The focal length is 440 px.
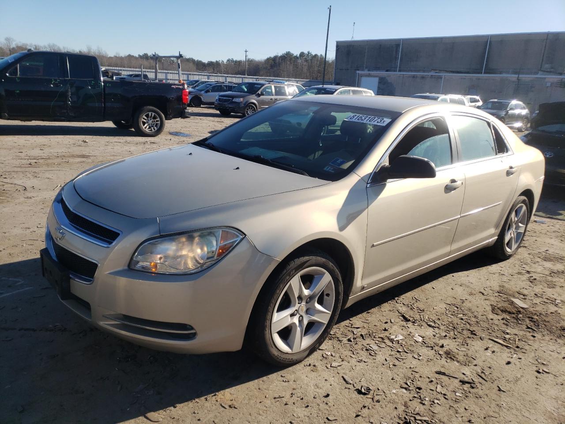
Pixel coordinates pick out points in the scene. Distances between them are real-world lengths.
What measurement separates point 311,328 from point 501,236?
278 centimetres

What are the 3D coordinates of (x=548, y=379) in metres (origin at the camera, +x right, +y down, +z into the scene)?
(1.77, 1.12, 2.93)

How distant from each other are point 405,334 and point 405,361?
0.36 m

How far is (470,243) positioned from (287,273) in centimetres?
236

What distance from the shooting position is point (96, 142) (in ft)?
35.0

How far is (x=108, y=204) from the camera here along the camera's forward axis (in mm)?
2592

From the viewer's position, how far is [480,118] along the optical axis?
429 centimetres

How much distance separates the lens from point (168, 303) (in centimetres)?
229

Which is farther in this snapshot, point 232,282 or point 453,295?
point 453,295

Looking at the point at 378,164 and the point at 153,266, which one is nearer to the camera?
the point at 153,266

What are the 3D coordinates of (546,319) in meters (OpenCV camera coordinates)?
(2.25, 0.91, 3.75)

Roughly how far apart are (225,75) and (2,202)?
47562 mm

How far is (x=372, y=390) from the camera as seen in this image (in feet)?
8.84

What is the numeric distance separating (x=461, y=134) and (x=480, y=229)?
3.08ft

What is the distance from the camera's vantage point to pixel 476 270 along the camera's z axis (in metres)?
4.68

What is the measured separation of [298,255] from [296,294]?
0.26m

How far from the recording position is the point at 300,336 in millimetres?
2818

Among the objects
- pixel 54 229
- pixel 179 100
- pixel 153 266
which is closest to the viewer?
pixel 153 266

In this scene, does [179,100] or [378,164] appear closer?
[378,164]

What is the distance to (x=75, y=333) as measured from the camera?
300 centimetres

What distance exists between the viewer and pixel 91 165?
25.9 ft

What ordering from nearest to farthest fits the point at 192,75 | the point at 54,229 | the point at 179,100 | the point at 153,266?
the point at 153,266
the point at 54,229
the point at 179,100
the point at 192,75

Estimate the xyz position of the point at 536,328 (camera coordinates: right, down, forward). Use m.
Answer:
(2.08, 0.95, 3.59)
